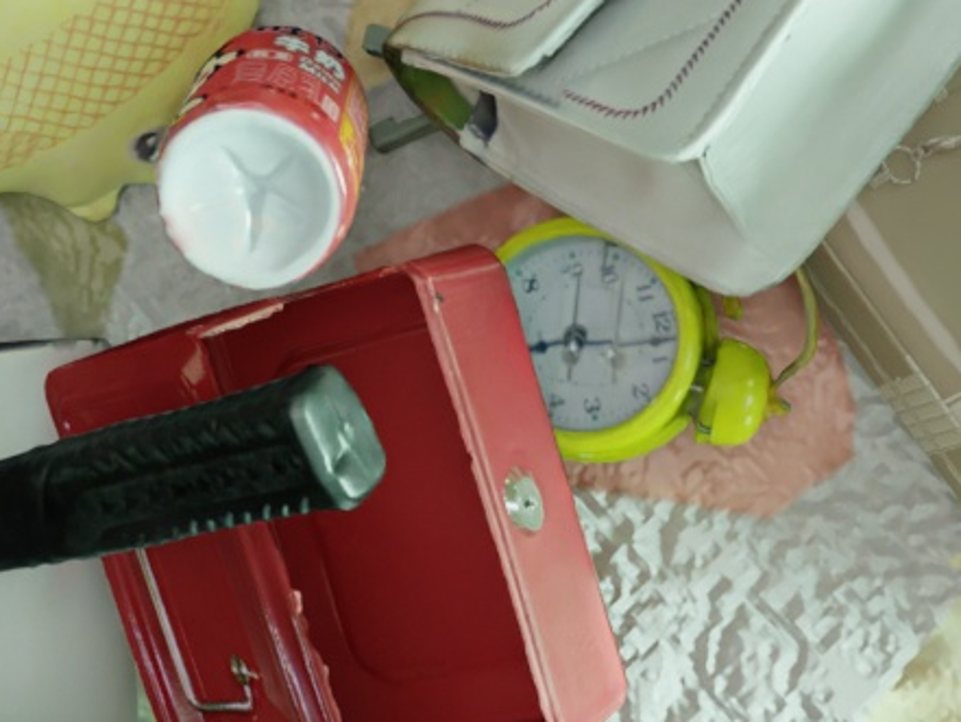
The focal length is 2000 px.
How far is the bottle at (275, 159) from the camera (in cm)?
63.9
